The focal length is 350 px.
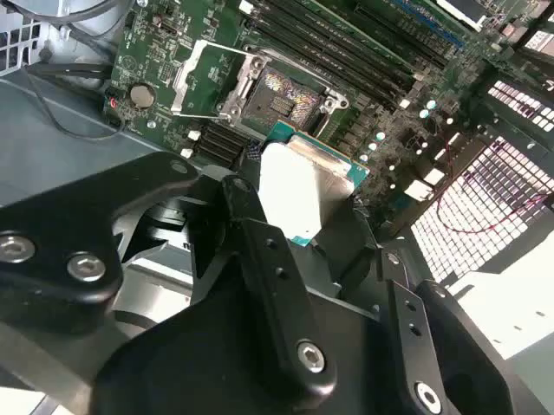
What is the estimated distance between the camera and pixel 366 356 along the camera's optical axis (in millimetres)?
76

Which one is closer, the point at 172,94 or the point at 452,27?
the point at 452,27

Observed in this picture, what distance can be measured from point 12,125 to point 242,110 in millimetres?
180

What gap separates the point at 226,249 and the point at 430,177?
0.274 m

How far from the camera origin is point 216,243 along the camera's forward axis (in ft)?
0.341

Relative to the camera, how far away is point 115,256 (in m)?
0.065

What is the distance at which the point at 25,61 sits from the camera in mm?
279

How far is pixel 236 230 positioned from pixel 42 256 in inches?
1.73

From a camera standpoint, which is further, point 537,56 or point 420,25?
point 420,25

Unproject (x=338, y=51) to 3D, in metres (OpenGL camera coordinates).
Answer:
(0.050, 0.127, -0.279)

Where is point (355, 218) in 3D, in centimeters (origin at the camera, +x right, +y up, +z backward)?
(3.2, -0.5, -13.8)

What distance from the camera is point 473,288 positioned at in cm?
24.5

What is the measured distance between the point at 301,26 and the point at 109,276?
26.3 centimetres

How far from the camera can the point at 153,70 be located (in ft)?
0.960

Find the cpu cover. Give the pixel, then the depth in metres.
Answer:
(204, 78), 0.296 metres

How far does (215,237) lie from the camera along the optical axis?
10.5cm

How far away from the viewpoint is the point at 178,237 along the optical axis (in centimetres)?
11.0

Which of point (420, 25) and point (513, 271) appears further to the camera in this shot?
point (420, 25)
